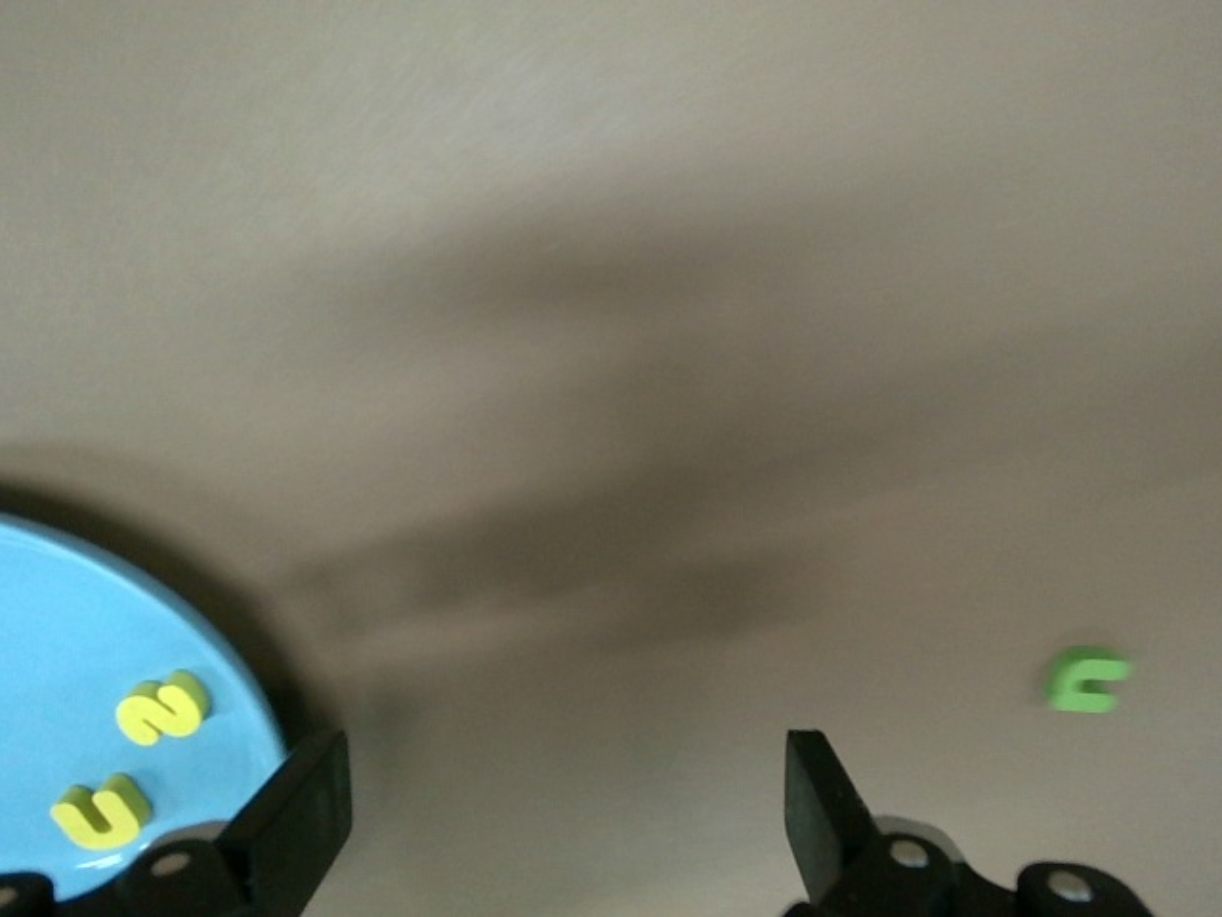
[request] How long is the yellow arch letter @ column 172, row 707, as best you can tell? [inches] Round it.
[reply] ~1 inch
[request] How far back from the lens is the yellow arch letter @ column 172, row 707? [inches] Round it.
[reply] ~9 inches
